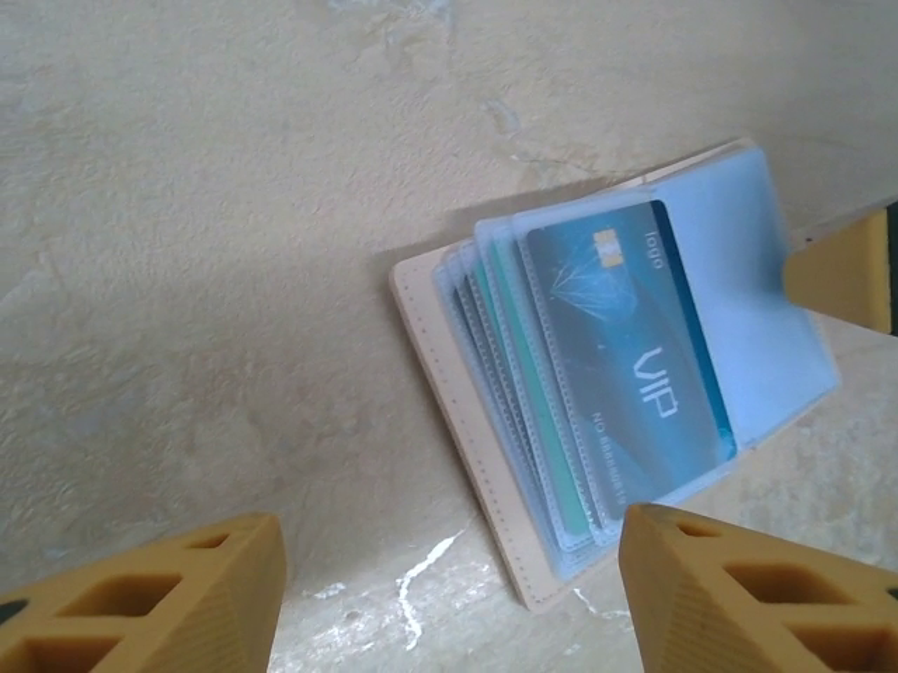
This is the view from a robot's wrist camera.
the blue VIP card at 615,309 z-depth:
6.5 inches
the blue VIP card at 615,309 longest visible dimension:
3.4 inches
